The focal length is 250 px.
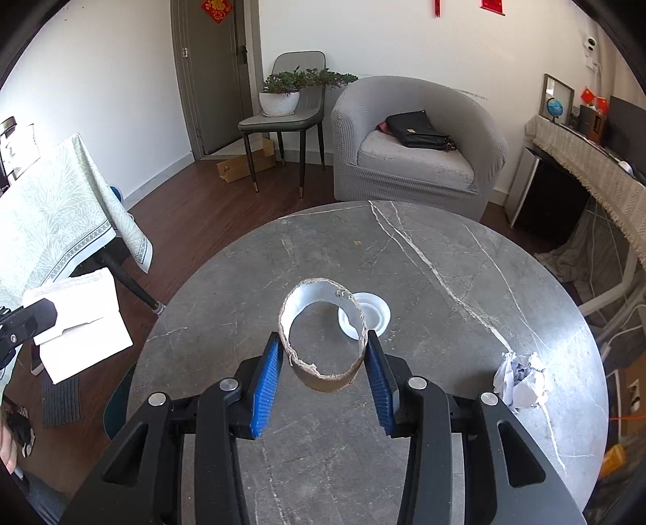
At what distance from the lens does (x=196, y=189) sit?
151.9 cm

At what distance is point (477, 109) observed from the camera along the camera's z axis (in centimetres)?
77.3

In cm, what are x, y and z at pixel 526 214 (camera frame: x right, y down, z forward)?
(118.4, -33.4, 104.4)

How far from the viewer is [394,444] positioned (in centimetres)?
12.9

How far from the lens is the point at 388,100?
1.03 meters

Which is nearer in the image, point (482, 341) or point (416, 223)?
point (482, 341)

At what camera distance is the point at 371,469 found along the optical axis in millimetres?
118

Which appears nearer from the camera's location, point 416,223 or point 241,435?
point 241,435

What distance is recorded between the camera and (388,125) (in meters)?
1.08

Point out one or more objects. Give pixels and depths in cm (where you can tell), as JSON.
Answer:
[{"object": "crumpled white paper ball", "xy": [521, 378], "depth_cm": 12.0}, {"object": "white plastic lid", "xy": [374, 317], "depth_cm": 19.6}, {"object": "cardboard tape ring", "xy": [323, 335]}, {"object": "cloth-covered table", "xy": [53, 218]}]

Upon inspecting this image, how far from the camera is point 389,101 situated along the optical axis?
1038 millimetres

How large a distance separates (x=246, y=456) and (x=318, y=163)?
1.76 m

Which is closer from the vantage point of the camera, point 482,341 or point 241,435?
point 241,435

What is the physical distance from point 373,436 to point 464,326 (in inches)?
4.79

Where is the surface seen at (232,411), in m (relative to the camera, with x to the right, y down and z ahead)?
(-0.029, 0.045, 0.068)

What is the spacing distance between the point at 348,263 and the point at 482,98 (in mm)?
1484

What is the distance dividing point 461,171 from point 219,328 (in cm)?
99.1

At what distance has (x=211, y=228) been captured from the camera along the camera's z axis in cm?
117.2
